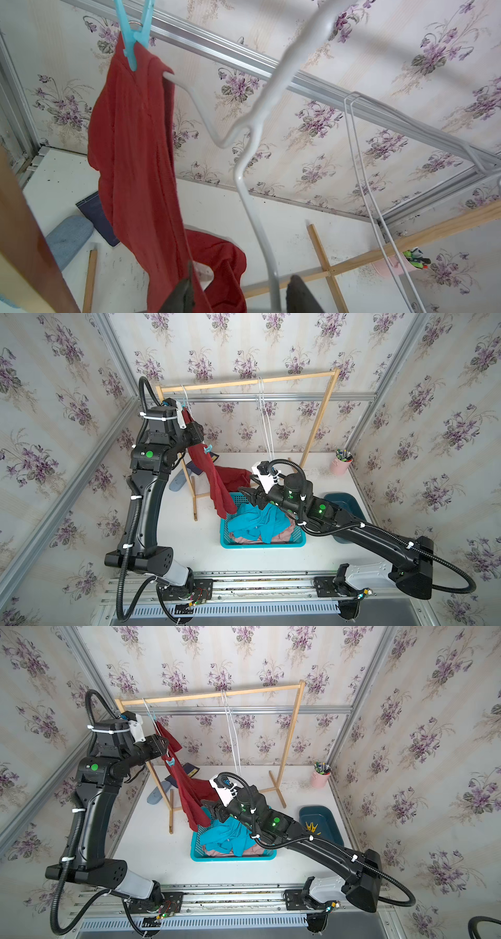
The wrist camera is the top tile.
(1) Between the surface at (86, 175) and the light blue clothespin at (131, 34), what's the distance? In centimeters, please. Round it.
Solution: Straight line: 49 cm.
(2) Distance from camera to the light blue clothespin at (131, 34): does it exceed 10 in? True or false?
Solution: False
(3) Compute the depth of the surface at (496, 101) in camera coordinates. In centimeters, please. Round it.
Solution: 54 cm or so.
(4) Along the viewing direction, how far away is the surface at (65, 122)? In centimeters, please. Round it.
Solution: Depth: 50 cm.
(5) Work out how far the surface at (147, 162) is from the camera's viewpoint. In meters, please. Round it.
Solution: Approximately 0.15 m.
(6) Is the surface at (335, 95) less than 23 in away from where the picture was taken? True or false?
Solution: True
